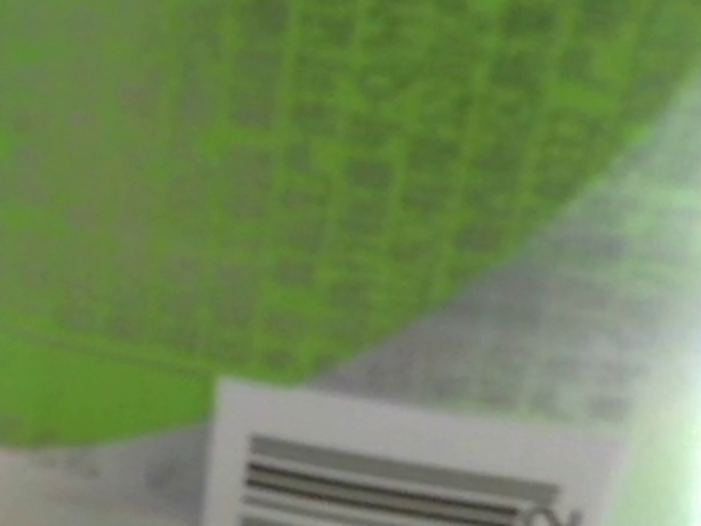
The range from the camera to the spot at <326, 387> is 2 inches.
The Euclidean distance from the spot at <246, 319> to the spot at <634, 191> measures 1 inch.
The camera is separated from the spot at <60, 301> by 2 inches.
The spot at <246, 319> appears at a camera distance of 2 inches.
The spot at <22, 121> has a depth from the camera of 2 inches.
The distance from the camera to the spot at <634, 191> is 2 inches.
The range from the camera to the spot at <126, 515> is 2 inches.
